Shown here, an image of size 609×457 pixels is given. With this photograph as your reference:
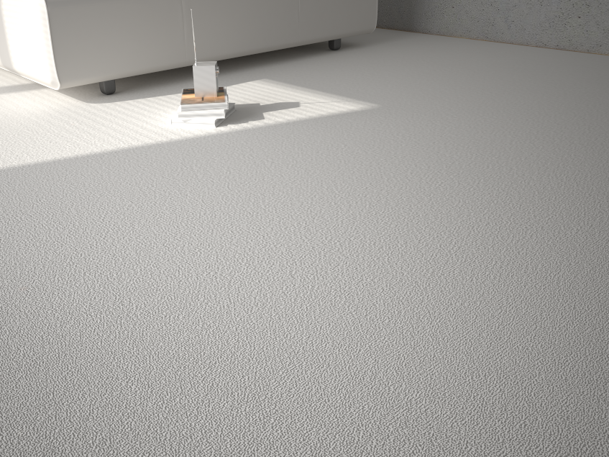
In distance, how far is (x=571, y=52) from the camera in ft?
12.1

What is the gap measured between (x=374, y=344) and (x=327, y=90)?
6.51ft

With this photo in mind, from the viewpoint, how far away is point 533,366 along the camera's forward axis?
1.15 m

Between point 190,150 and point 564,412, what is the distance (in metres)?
1.55

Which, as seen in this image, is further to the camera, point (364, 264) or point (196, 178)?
point (196, 178)

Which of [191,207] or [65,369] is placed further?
[191,207]

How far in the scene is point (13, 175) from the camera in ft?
6.70

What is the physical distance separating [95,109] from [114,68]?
0.83 feet

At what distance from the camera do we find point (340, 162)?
2096mm

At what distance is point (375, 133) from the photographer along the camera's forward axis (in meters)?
2.37

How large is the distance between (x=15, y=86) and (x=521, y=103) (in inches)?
98.2

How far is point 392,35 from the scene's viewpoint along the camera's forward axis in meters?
4.42

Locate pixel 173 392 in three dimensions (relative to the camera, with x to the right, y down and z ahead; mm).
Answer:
(-221, 275, 1101)

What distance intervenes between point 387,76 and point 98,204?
1.89 metres

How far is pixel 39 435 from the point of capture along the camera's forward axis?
3.33ft

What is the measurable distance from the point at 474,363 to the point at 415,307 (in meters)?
0.19

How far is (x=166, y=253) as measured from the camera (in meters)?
1.54

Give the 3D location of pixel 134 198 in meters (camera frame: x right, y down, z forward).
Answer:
(-0.50, -0.09, 1.85)

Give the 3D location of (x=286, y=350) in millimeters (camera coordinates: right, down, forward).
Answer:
(-34, 223, 1200)

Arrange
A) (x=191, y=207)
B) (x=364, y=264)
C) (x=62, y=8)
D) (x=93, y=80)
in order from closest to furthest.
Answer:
1. (x=364, y=264)
2. (x=191, y=207)
3. (x=62, y=8)
4. (x=93, y=80)

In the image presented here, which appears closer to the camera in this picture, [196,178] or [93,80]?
[196,178]

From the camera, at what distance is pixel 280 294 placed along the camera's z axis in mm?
1371

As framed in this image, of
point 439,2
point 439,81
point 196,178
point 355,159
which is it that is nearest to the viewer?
point 196,178
